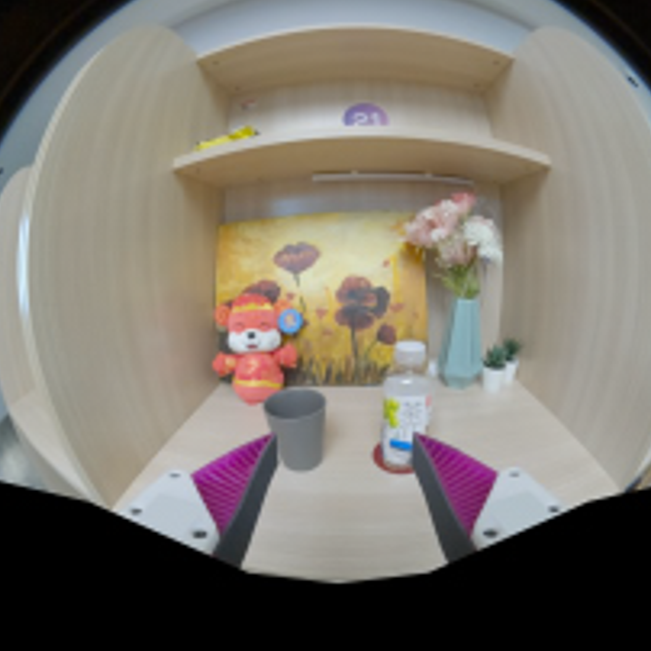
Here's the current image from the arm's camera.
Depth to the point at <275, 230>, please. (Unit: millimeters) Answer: 645
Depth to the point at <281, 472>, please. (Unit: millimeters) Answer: 371
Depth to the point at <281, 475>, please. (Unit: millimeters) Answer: 364
